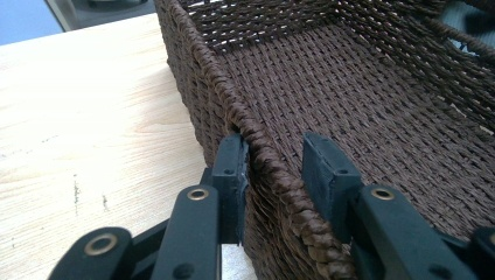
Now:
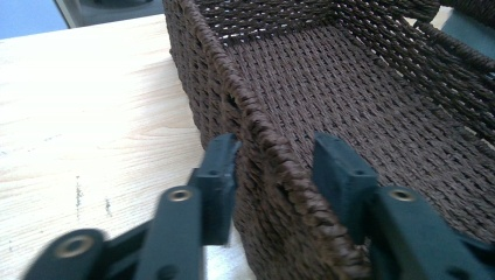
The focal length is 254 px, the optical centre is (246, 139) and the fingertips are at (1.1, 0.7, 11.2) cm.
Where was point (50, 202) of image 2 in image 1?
[50, 200]
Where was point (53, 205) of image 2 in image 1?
[52, 203]
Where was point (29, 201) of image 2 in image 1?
[29, 200]
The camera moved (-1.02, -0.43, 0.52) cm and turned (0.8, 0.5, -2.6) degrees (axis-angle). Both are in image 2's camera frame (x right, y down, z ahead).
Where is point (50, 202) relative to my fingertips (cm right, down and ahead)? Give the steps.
Match in image 1: (50, 200)
Lens distortion: small
With the camera's turn undone = (50, 200) rotated by (-0.8, -0.5, 2.6) degrees = (43, 195)
Shift in x = 43 - 50 = -7 px, too small to triangulate
Depth ≈ 19.7 cm
Right of the camera ≈ -15.4 cm
Down from the camera ≈ 5.0 cm
From the fingertips = (right, down, depth) - fingertips = (-15.4, 5.0, 19.7) - (1.1, 0.7, 11.2) = (-16.5, 4.3, 8.5) cm
Would closing now pinch that exact spot? no
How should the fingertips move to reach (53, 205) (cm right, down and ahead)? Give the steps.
Match in image 1: (52, 203)
Lens distortion: small
With the camera's turn undone = (52, 203) rotated by (-0.8, -0.5, 2.6) degrees = (45, 198)
Shift in x = 45 - 53 = -8 px, too small to triangulate
Depth ≈ 19.5 cm
Right of the camera ≈ -15.1 cm
Down from the camera ≈ 5.2 cm
From the fingertips = (right, down, depth) - fingertips = (-15.1, 5.2, 19.5) - (1.1, 0.7, 11.2) = (-16.2, 4.5, 8.3) cm
Would closing now pinch that exact spot? no
